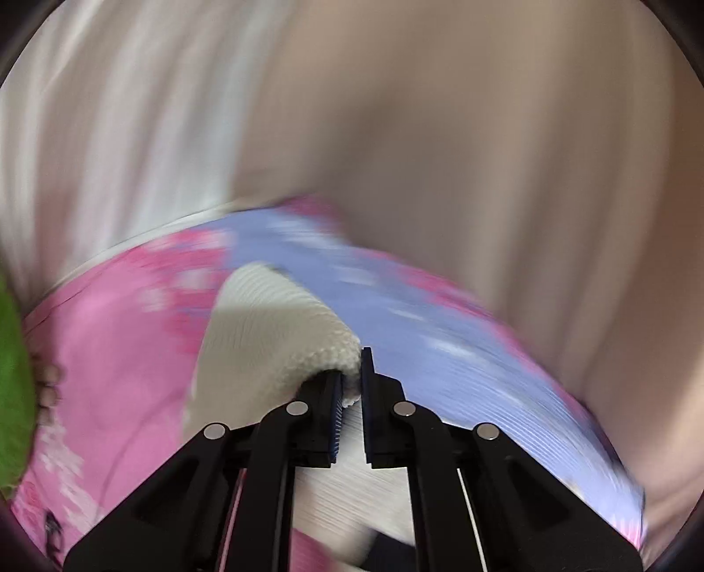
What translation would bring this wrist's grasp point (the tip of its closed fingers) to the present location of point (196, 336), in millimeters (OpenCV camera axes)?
(-166, 18, 123)

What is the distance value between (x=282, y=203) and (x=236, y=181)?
0.101 meters

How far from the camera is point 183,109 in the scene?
9.11 inches

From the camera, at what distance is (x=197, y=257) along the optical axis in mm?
317

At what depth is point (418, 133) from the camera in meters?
0.298

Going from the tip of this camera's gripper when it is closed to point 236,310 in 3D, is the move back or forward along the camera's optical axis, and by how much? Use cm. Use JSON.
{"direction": "forward", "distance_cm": 2.7}

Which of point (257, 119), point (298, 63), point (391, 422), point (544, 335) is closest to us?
point (391, 422)

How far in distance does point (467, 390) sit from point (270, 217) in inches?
15.11

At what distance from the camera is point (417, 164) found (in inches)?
12.98

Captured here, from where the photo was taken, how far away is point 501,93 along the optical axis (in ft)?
0.703

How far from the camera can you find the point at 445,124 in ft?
0.898

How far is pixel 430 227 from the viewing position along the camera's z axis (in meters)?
0.392

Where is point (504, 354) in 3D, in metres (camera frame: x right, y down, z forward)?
(0.260, 0.114, 0.400)

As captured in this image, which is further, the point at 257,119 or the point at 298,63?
the point at 257,119

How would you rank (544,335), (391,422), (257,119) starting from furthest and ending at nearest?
(544,335) > (257,119) > (391,422)

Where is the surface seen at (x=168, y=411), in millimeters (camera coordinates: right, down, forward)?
(-173, 117, 193)

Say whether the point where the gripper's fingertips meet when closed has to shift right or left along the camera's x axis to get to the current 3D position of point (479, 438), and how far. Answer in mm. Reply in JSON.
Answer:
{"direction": "right", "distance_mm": 34}

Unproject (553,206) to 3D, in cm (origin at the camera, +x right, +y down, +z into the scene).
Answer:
(25.4, -10.2, 26.0)

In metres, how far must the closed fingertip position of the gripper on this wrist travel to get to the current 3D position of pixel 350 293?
0.233

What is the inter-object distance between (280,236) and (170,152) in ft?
0.672

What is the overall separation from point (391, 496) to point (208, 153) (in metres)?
0.459

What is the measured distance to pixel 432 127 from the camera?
0.285m

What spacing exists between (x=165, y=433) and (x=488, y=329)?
0.486 meters

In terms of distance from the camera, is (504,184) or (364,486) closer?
(364,486)

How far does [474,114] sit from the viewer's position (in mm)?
248

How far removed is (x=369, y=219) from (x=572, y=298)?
34.7cm
